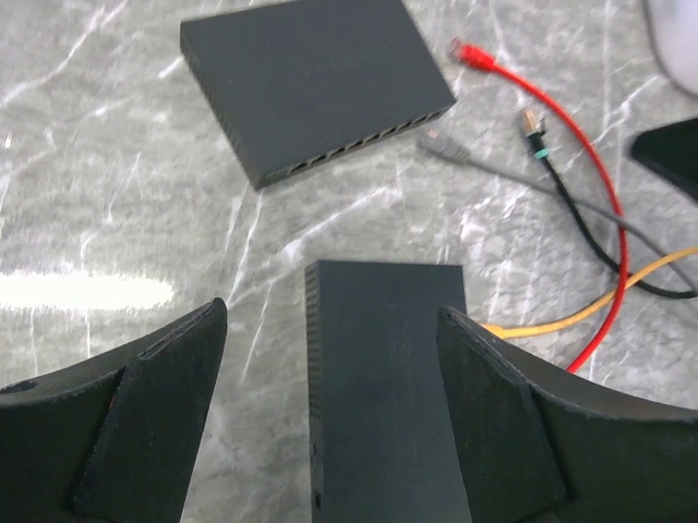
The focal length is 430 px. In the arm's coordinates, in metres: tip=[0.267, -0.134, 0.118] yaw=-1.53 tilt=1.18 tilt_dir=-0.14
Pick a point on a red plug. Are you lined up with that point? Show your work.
Red plug: at (466, 53)
Going straight down, the gripper lands at: (264, 338)
Gap right in the image: about 0.142 m
Gap up in the image: about 0.227 m
Image right, in the arm's axes = (cos(yaw), sin(yaw)) = (cos(-1.53), sin(-1.53)) = (0.041, -0.999)
Image up, in the arm's axes = (-sin(yaw), cos(yaw)) = (0.999, 0.041)
Move = gap right * image right + gap up * image up = 0.142 * (0.041, -0.999) + 0.227 * (0.999, 0.041) = (0.233, -0.133) m
New position = tip + move = (0.267, -0.134) + (0.233, -0.133) = (0.500, -0.267) m
Distance to move = sqrt(0.233^2 + (-0.133)^2) = 0.268 m
Lined up (within 0.02 m)? 0.268 >= 0.02, so no
